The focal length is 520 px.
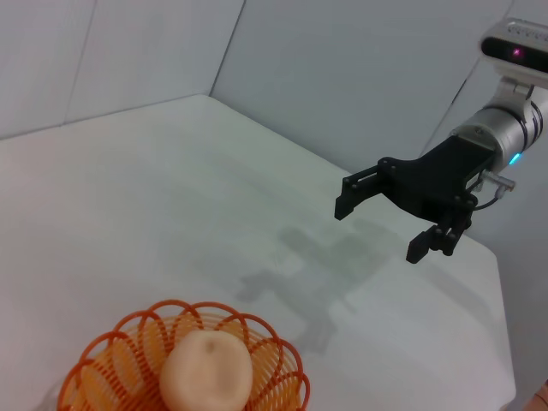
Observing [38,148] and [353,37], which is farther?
[353,37]

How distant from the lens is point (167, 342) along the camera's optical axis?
36.8 centimetres

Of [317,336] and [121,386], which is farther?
[317,336]

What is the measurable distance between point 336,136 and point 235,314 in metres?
0.568

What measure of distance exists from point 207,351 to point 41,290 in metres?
0.143

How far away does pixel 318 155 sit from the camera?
923mm

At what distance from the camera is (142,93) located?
0.745 metres

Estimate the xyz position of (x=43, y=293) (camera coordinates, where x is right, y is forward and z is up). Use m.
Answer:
(-0.167, 0.391, -0.064)

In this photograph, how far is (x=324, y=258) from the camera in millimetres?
614

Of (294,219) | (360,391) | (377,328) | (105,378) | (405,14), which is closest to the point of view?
(105,378)

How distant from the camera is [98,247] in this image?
46.1 cm

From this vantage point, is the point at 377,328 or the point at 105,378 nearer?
the point at 105,378

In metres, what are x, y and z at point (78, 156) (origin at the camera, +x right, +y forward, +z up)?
(-0.210, 0.580, 0.057)

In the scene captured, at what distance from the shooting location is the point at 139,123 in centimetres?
72.0

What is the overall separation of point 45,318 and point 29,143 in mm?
257

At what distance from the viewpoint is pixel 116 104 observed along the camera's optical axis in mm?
700

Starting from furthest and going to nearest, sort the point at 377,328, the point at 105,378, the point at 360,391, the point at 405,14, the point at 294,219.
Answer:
the point at 405,14 → the point at 294,219 → the point at 377,328 → the point at 360,391 → the point at 105,378

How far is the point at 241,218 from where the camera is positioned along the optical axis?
0.611 meters

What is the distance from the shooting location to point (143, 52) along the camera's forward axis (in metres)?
0.690

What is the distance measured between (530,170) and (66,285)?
704mm

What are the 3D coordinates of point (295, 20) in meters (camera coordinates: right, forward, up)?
(0.046, 0.865, 0.310)

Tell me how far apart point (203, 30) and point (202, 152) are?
0.210m

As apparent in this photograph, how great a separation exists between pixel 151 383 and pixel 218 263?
0.588 feet
